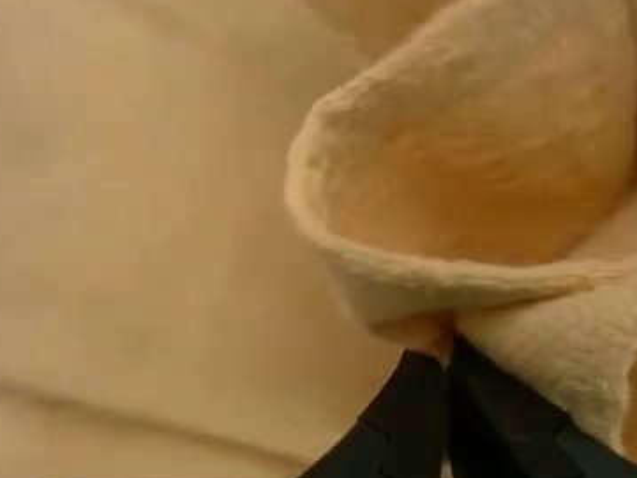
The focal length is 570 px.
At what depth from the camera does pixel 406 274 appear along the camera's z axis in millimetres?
92

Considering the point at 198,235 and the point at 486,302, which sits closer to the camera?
the point at 486,302

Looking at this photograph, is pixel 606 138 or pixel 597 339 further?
pixel 606 138

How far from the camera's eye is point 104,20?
19.7 cm

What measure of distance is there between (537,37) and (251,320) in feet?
0.369

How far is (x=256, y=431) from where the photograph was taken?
0.161 meters

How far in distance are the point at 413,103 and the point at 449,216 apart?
2.6 centimetres

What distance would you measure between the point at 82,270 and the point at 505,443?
0.132m

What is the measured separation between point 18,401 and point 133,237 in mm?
52

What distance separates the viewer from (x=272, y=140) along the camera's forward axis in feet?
0.653

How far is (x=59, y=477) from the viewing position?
141 mm

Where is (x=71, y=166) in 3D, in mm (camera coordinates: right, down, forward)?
(-71, -21, 174)

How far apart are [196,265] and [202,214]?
1.7 centimetres

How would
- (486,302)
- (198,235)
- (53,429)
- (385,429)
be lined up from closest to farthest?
(385,429)
(486,302)
(53,429)
(198,235)

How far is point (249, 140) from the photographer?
197mm

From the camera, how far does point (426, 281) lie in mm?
92

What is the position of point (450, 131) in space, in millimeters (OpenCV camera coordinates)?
(24, -20, 104)

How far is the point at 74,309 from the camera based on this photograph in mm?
158

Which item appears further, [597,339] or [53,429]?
[53,429]

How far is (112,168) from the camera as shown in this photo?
17.7cm

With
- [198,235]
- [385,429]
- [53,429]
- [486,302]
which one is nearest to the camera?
[385,429]

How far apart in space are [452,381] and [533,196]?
0.160 feet

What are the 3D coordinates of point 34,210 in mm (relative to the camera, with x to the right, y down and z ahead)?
(-78, -7, 165)
